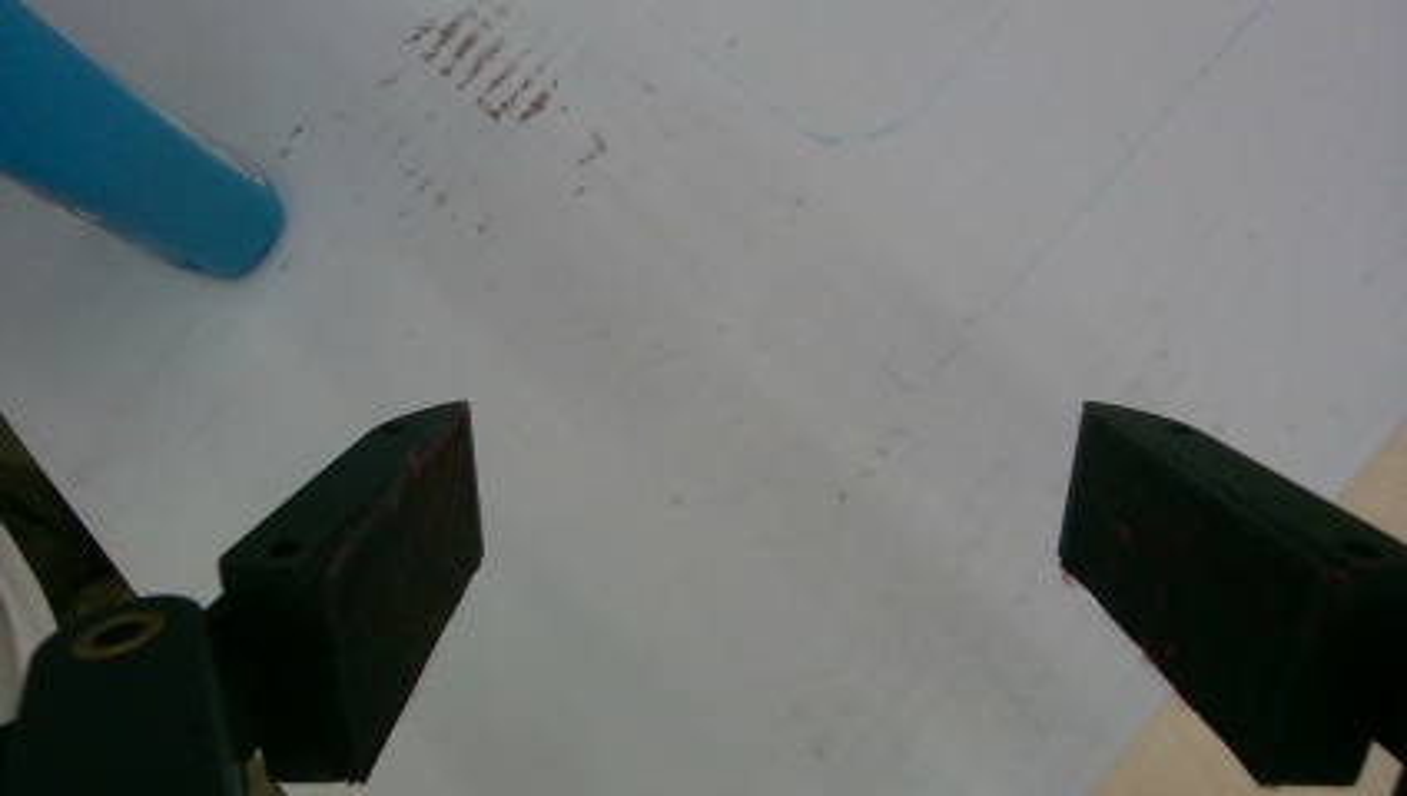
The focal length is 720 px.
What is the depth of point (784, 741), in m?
0.217
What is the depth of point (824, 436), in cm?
23.5
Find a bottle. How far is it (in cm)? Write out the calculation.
Pixel: (134, 157)
Endpoints: (73, 211), (149, 106)
Span in the image = √((149 − 73)² + (211 − 106)²) = 130 px
Real span ≈ 3.7 cm
Depth = focal length × real span ÷ span in the image = 720 × 3.7 ÷ 130 = 20.5 cm
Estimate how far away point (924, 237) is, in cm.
24.7
